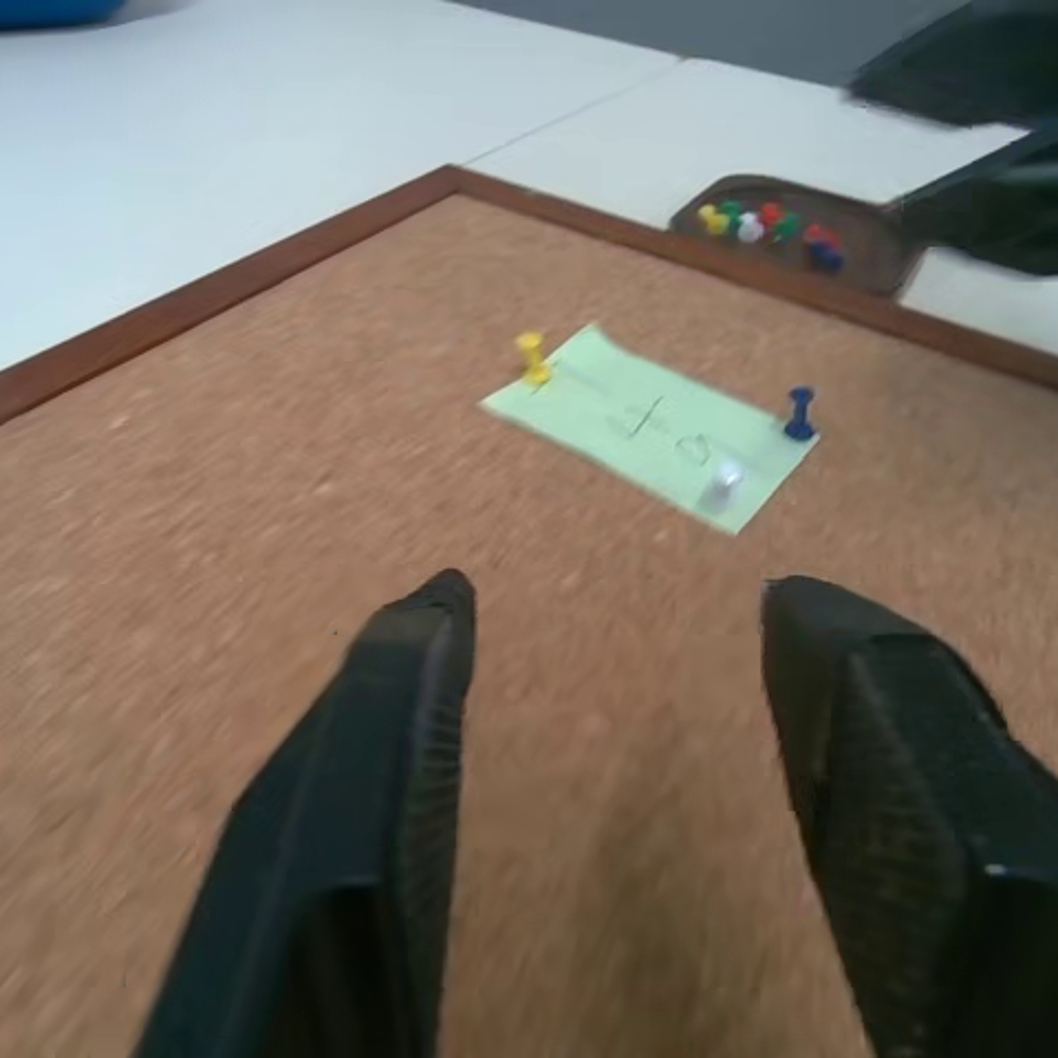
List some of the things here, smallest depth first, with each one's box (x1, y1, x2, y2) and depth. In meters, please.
white push pin: [705, 461, 743, 509]; 0.209 m
green paper note: [481, 326, 818, 536]; 0.224 m
blue push pin: [782, 386, 816, 441]; 0.225 m
yellow push pin: [516, 333, 553, 386]; 0.232 m
blue push pin: [807, 240, 844, 273]; 0.307 m
brown tray: [670, 174, 924, 295]; 0.315 m

